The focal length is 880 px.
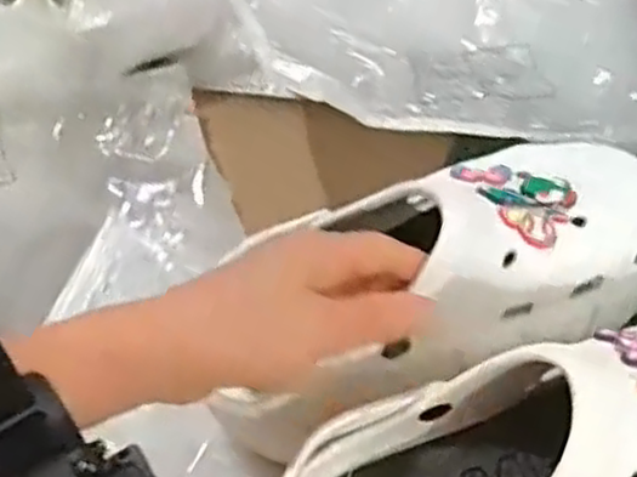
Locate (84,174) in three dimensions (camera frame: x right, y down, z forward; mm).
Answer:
(-141, -37, 564)

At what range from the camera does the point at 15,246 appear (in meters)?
0.547

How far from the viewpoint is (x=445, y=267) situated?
38.4 centimetres

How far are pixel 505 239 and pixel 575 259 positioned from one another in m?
0.040

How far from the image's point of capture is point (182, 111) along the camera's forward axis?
60.5cm

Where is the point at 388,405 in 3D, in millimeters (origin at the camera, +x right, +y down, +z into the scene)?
(30, 70, 361)

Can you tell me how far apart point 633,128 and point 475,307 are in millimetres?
182

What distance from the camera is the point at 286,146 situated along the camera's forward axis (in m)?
0.603

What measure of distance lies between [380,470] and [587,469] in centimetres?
9.3

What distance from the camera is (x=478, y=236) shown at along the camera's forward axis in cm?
39.4

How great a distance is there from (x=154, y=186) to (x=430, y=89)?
0.596ft

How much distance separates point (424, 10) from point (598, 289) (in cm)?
22.3

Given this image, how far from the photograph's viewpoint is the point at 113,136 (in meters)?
0.577

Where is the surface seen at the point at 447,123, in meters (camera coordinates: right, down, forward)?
(0.071, -0.062, 0.485)

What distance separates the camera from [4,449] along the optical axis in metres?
0.289

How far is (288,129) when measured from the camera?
23.97 inches

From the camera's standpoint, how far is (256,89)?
612mm

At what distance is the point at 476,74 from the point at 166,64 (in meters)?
0.218
